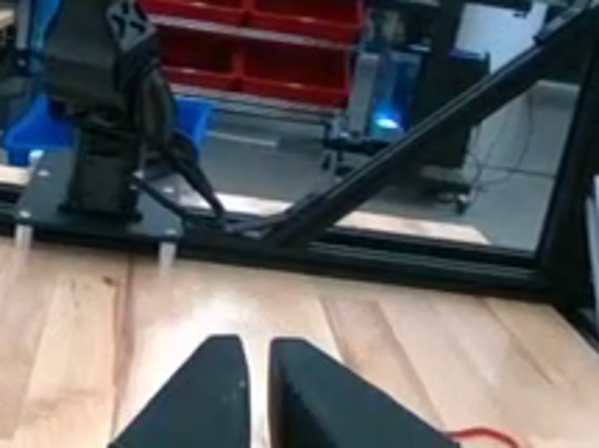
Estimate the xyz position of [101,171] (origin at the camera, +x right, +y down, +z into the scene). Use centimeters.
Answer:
(-15.0, -4.0, 66.6)

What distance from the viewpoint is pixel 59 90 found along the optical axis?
0.63 metres

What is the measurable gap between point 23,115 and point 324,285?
151.4 cm

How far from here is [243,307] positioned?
61.6cm

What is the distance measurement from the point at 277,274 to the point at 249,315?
87mm

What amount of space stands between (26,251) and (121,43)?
165mm

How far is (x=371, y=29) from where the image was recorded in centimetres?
376.3

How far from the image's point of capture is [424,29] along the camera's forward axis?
378.8 centimetres

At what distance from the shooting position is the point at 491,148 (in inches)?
148.53

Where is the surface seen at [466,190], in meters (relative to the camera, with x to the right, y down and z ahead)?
(0.624, -0.129, 3.584)

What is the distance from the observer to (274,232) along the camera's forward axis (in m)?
0.69

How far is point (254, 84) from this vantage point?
378.2 cm

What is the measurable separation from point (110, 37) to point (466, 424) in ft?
1.11

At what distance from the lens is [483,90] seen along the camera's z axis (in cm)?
68.1

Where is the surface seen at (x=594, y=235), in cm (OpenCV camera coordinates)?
(21.2, 0.8, 69.2)

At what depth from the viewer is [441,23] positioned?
3722 millimetres
